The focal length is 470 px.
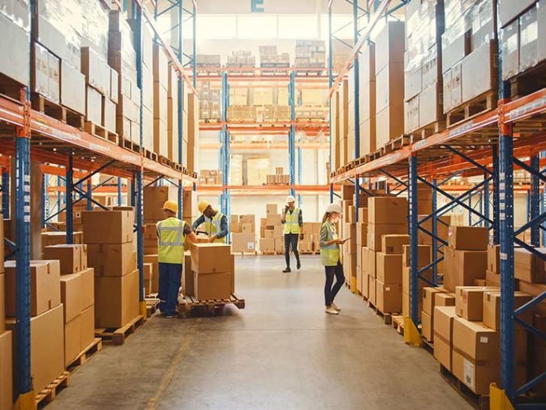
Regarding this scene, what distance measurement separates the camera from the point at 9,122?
3.62m

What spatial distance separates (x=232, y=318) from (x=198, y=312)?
2.19 ft

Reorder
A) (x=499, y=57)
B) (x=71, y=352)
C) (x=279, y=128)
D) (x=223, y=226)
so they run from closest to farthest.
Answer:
(x=499, y=57), (x=71, y=352), (x=223, y=226), (x=279, y=128)

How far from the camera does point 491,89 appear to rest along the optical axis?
13.5 feet

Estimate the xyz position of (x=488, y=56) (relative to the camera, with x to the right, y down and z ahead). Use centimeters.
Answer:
(188, -130, 418)

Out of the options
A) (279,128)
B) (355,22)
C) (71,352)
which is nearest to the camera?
(71,352)

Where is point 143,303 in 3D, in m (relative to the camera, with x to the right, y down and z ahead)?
(-1.97, 1.51, 7.20)

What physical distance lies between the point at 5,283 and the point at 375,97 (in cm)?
639

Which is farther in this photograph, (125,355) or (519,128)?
(125,355)

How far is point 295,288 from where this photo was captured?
33.1 feet

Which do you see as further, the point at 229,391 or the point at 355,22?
the point at 355,22

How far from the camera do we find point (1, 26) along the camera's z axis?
3.57 metres

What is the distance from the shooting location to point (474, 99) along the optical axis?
442 centimetres

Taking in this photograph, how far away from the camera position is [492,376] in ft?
13.4

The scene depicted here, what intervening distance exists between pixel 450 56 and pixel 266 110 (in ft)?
38.7

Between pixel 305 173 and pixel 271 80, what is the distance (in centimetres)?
561

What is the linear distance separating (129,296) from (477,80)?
5014 mm

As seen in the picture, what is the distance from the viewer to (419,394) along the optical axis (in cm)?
444

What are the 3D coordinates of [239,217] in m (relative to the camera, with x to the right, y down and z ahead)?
(-1.20, 0.44, 17.06)

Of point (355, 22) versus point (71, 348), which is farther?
point (355, 22)

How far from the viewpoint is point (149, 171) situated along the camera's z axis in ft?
31.3

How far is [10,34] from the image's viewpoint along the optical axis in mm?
3708

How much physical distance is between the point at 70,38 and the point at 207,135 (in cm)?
1627
